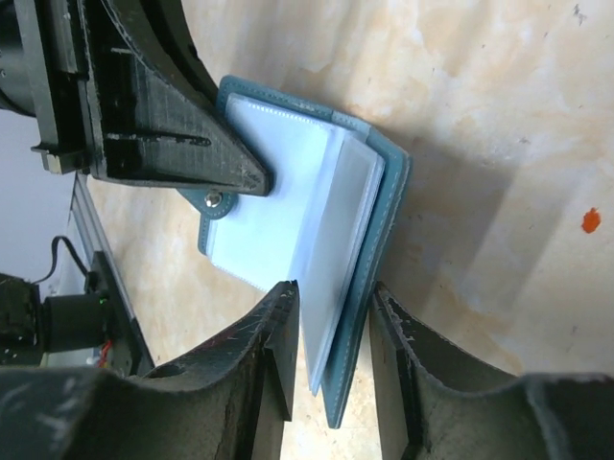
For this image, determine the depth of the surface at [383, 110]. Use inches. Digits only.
7.3
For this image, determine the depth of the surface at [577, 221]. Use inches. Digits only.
4.7
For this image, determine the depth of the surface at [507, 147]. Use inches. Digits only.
5.4
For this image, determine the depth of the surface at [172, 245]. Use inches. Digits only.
14.9
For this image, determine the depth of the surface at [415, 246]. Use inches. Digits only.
6.6
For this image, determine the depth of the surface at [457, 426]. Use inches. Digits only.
1.9
